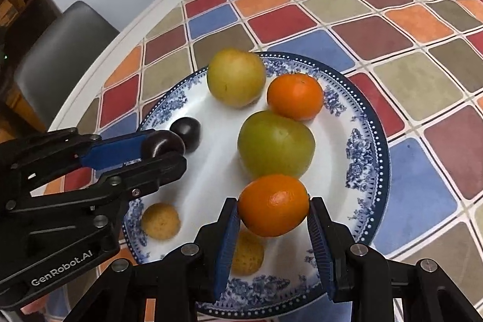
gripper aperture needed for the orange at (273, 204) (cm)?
Maybe 3.4 centimeters.
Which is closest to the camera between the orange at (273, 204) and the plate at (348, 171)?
The orange.
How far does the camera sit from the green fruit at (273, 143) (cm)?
Depth: 13.1 centimeters.
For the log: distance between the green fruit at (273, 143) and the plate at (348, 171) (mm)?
About 56 millimeters.
